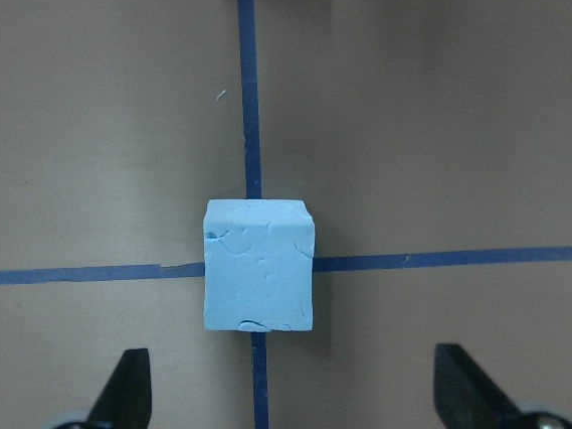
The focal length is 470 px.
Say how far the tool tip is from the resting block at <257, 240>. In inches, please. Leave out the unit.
3.6
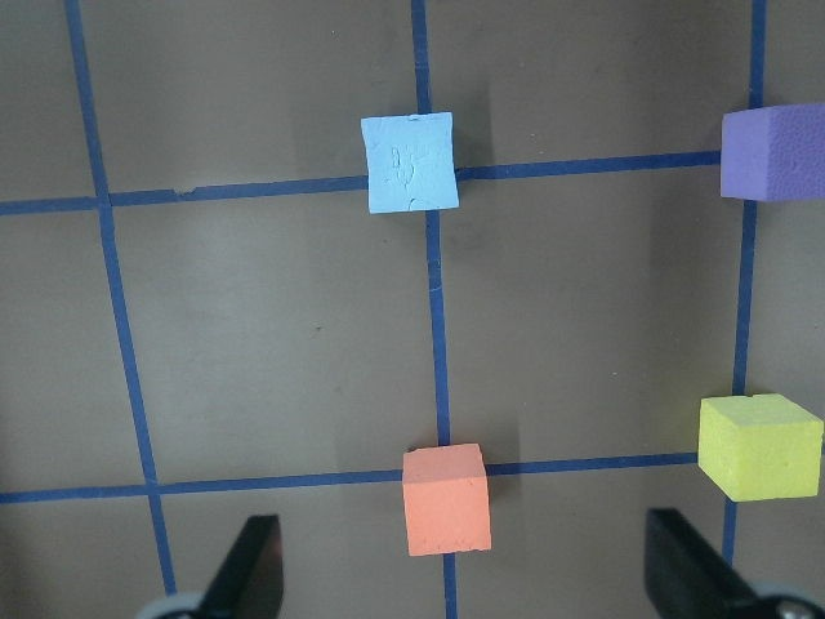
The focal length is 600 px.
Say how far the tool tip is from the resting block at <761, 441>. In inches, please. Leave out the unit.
13.8
